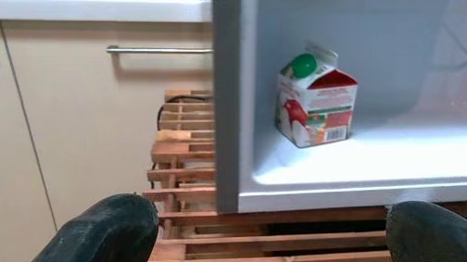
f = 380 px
Question: Wider than 20 centimetres? I mean the carton. Return JSON.
Answer: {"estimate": false}

